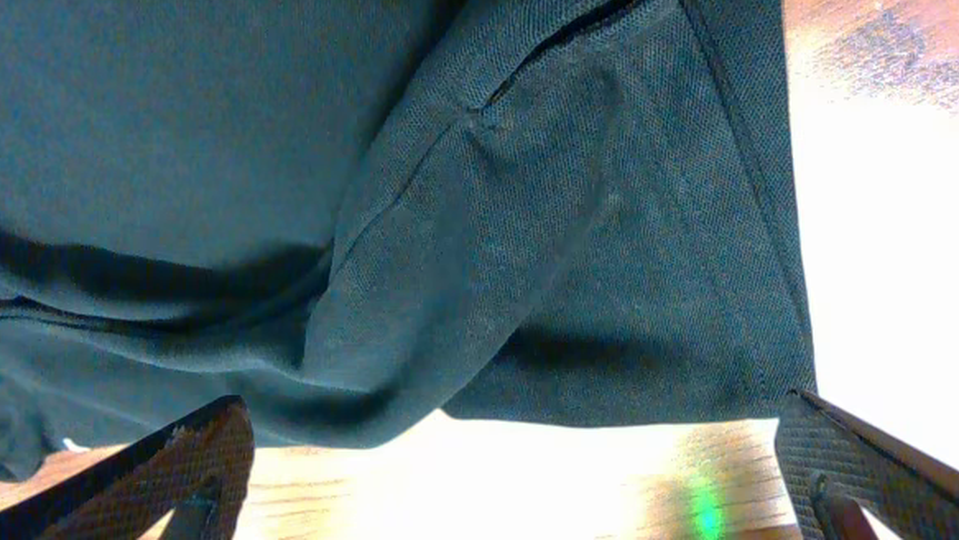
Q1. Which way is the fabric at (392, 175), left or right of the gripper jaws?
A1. left

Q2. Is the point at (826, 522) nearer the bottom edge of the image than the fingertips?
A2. yes

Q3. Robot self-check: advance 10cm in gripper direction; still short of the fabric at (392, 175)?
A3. no

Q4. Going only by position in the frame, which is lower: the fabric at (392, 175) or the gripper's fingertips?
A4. the gripper's fingertips

